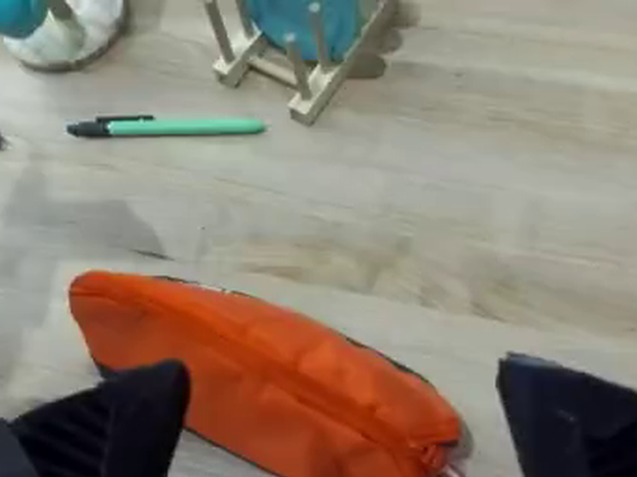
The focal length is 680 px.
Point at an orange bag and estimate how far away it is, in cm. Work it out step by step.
Position in the image: (308, 403)
Opposite edges: (73, 286), (445, 472)
Span in the image = √((445 − 73)² + (472 − 286)²) = 416 px
True span ≈ 21.6 cm
Depth = focal length × true span ÷ span in the image = 680 × 21.6 ÷ 416 = 35.3 cm
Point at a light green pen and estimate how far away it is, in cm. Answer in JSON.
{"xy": [110, 127], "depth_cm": 49.3}
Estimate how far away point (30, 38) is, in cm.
52.8
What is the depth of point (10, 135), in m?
0.512
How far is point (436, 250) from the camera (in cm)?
44.2
